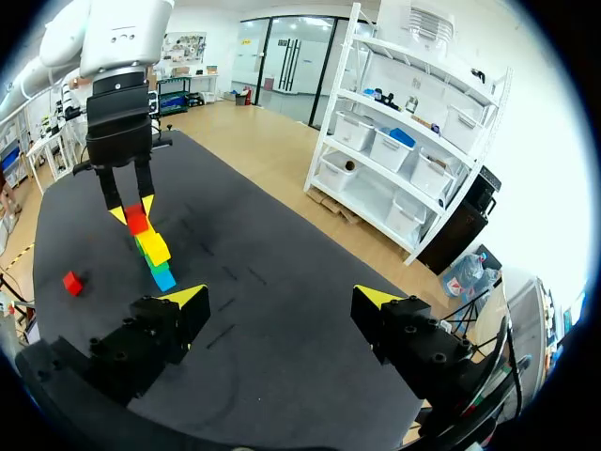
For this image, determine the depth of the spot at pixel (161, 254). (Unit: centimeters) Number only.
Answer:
23.4
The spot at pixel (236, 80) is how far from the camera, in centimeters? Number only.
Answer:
341.0
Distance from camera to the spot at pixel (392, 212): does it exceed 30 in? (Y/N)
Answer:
Y
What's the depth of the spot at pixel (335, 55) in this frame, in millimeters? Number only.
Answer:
2195
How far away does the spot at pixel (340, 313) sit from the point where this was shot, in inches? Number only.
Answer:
12.1
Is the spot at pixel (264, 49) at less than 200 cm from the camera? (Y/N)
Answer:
N
